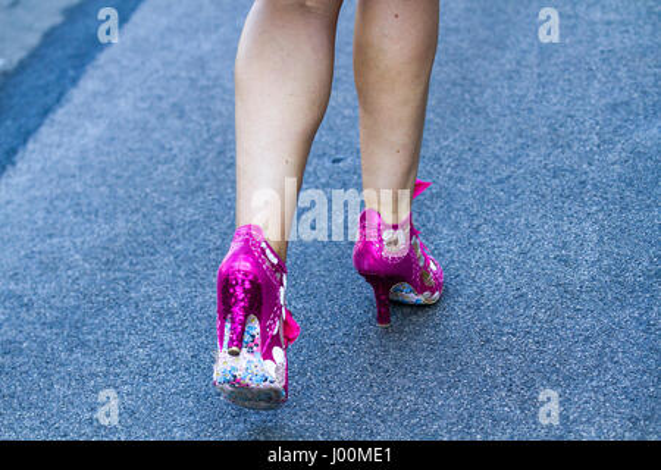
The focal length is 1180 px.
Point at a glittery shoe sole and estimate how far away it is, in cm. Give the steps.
Pixel: (248, 373)
Edges: (228, 322), (263, 409)
Size in the image = √((263 − 228)² + (409 − 322)²) = 94 px
Physical size ≈ 10.5 cm
Depth = focal length × physical size / size in the image = 1180 × 10.5 / 94 = 131.8 cm
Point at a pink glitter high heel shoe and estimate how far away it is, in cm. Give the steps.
Pixel: (253, 323)
Edges: (250, 225), (256, 409)
Size in the image = √((256 − 250)² + (409 − 225)²) = 184 px
Physical size ≈ 20.6 cm
Depth = focal length × physical size / size in the image = 1180 × 20.6 / 184 = 132.1 cm
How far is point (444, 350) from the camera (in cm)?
156.5
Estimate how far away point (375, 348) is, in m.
1.59
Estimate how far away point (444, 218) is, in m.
1.84
